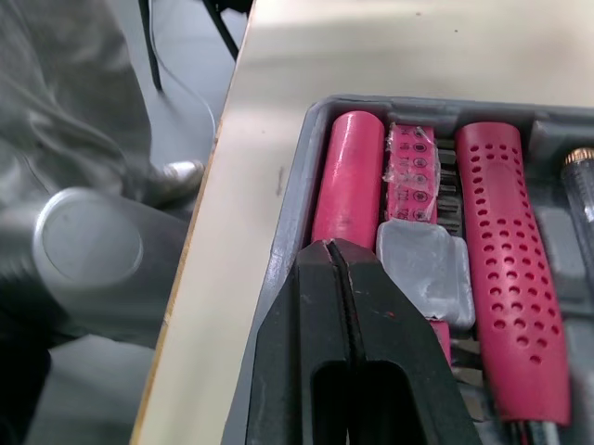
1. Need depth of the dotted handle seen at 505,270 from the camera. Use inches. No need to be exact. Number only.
4
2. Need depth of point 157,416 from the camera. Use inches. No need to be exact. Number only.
4
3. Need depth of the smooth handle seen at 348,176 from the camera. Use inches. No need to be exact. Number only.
5
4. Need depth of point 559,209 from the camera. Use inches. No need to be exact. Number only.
5
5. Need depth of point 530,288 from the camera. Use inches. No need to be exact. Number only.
4
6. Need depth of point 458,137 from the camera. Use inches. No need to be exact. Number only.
5
